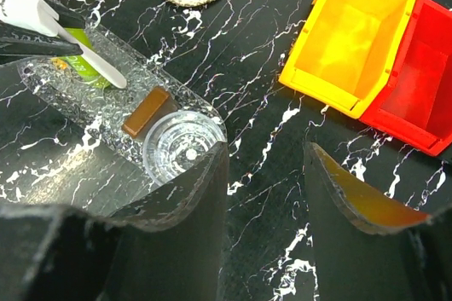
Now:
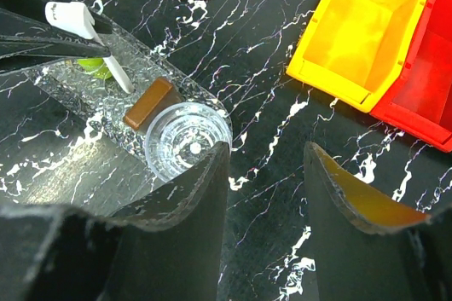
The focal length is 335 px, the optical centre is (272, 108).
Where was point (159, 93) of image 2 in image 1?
[157, 102]
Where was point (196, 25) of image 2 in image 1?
[191, 34]
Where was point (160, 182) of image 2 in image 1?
[158, 186]
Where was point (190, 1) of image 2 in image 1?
[185, 11]
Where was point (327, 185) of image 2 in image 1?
on the gripper
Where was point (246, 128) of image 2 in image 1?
[240, 134]
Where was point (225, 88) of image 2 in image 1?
[220, 95]
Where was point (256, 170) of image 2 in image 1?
[250, 174]
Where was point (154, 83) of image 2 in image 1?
[152, 92]
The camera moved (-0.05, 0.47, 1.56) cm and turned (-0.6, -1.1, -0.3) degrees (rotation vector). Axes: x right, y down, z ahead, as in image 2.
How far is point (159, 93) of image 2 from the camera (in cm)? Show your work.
In image 1: (157, 102)
Lens distortion: small
With the camera's turn undone = (157, 102) rotated by (0.6, 1.1, 0.3) degrees = (164, 98)
Shift in x = 164 - 159 = 5 px, too small to triangulate
Depth ≈ 33.9 cm
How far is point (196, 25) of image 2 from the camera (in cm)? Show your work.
In image 1: (191, 34)
Lens distortion: small
With the camera's turn undone = (191, 34) rotated by (0.6, 1.1, 0.3) degrees = (198, 30)
Shift in y = 30 - 25 = 5 px, too small to triangulate
Depth ≈ 44.6 cm
